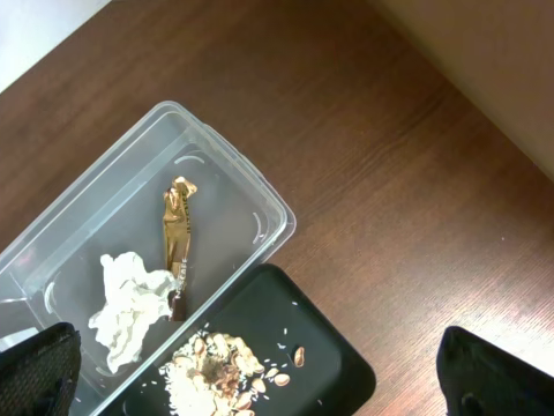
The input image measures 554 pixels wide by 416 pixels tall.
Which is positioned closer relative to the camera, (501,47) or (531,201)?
(501,47)

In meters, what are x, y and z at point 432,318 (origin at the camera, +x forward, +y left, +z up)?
(0.458, -0.185, -0.132)

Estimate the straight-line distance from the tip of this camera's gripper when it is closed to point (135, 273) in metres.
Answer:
0.368

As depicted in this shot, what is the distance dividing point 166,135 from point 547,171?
0.472 m

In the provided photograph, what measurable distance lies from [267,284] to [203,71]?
30.1 cm

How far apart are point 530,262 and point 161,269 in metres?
0.441

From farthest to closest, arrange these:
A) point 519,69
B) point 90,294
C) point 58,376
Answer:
point 90,294 > point 519,69 > point 58,376

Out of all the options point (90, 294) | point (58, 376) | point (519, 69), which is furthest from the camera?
point (90, 294)

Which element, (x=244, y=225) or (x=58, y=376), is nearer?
(x=58, y=376)

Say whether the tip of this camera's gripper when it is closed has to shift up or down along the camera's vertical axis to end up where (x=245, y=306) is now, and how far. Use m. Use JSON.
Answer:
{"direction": "down", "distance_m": 0.086}

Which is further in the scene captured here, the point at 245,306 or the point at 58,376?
the point at 245,306

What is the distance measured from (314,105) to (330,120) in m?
0.030

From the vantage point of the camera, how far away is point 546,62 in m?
0.385

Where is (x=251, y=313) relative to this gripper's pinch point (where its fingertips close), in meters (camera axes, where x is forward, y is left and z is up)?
(0.360, 0.026, -0.094)

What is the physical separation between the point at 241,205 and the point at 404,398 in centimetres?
29.9

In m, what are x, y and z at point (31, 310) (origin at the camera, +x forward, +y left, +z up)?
(0.449, 0.307, -0.128)

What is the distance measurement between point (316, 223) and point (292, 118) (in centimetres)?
14.3

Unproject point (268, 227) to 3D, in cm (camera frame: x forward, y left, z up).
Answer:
(46.8, 1.1, -2.4)

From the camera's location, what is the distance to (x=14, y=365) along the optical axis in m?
0.069

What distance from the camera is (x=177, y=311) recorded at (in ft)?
1.394

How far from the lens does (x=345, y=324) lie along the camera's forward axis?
1.504 feet

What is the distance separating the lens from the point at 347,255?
1.543 ft

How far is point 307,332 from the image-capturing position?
45.1 cm

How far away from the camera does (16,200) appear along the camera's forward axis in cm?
48.8

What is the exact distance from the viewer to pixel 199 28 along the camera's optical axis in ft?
1.707

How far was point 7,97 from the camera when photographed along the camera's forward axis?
51.0cm

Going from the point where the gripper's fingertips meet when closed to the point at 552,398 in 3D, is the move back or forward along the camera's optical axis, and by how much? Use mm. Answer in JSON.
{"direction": "back", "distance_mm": 32}
